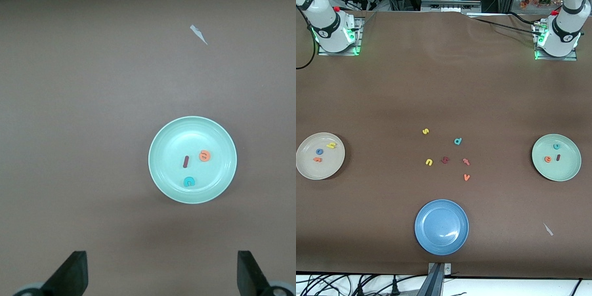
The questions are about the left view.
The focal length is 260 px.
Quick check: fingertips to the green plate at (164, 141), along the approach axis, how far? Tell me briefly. That'd be 42.3 cm.
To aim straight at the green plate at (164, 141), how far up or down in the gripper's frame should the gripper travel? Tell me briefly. 6.8 cm up.
